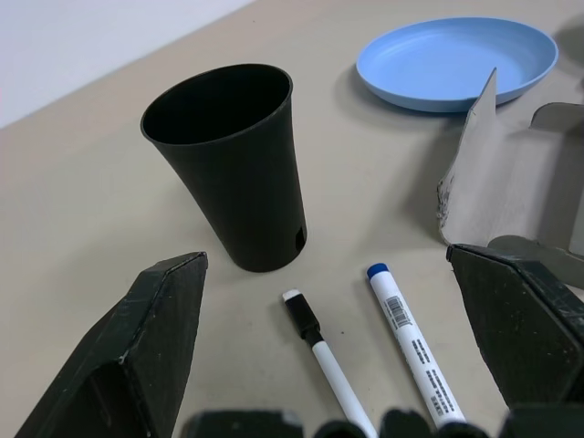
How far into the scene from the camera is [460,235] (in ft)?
0.77

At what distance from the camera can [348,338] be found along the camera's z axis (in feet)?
0.68

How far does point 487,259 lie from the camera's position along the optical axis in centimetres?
8.5

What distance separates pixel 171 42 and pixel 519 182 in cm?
60.1

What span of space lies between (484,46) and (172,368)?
17.41 inches

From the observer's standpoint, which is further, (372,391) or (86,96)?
(86,96)

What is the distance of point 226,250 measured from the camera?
248 millimetres

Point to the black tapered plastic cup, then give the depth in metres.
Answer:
(234, 168), 0.172 metres

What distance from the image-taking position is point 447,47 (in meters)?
0.40

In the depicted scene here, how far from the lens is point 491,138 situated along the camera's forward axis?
0.29 meters

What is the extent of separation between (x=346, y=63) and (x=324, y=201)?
22.5 centimetres

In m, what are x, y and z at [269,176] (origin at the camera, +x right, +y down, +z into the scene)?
(-0.011, -0.023, 0.188)

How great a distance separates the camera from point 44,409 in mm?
52

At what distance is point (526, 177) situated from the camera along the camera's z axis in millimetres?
257

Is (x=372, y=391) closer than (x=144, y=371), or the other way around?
(x=144, y=371)

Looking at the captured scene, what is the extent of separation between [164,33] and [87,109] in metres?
0.23

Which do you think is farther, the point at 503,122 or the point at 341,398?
the point at 503,122

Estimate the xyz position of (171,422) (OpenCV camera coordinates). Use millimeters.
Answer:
(-24, 41, 72)

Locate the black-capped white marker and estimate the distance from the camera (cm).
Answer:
[319,351], 19.7 cm
